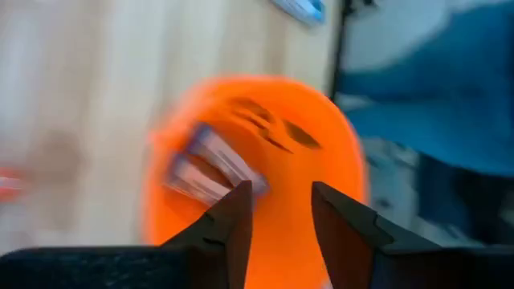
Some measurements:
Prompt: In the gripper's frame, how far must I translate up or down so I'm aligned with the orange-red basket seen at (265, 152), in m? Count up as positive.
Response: -0.04

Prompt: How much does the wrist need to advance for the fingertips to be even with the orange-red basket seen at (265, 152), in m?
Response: 0.14

